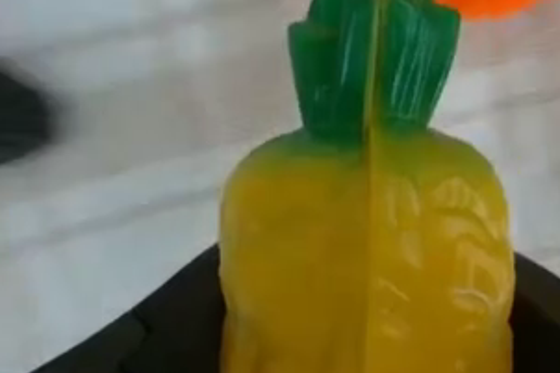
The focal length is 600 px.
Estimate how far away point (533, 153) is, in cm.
14.2
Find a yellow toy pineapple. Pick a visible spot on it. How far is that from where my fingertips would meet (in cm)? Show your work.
Where the fingertips would meet: at (341, 263), depth ≈ 11.0 cm
Yellow toy pineapple: at (368, 257), depth ≈ 7.0 cm
Ahead = object depth − fingertip depth = 7.0 − 11.0 = -4.0 cm
Right of the fingertips ≈ -0.1 cm
Down from the fingertips ≈ -0.8 cm
Distance = √(ahead² + right² + down²) = √((-4.0)² + (-0.1)² + (-0.8)²) = 4.1 cm
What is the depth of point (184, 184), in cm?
13.6
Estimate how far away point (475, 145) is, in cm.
14.0
